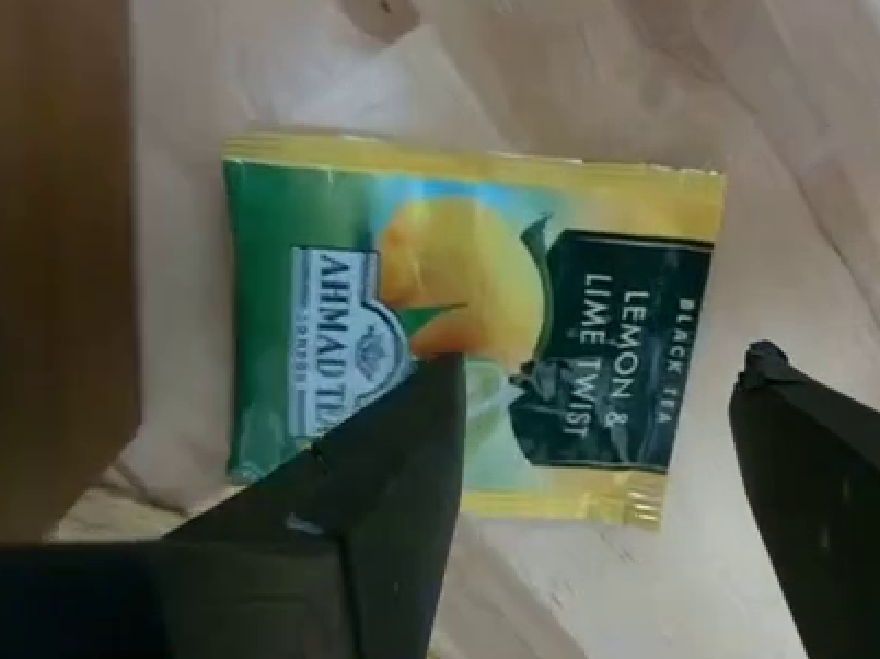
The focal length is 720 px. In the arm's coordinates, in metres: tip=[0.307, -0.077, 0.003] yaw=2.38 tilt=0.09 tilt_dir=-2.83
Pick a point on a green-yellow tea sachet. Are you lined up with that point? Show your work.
Green-yellow tea sachet: at (473, 329)
Where the gripper would land: (606, 365)
Gap right in the image ≈ -0.022 m
Gap up in the image ≈ 0.007 m
Image right, in the arm's axes = (cos(yaw), sin(yaw)) = (cos(2.38), sin(2.38)) = (-0.724, 0.690)
Image up, in the arm's axes = (-sin(yaw), cos(yaw)) = (-0.690, -0.724)
Move = gap right × image right + gap up × image up = -0.022 × (-0.724, 0.690) + 0.007 × (-0.690, -0.724) = (0.011, -0.020) m
Goal = tip + move = (0.307, -0.077) + (0.011, -0.020) = (0.318, -0.097) m
Distance to move = √(0.011² + (-0.020)²) = 0.023 m
Lined up (within 0.02 m)? 0.023 ≥ 0.02, so no
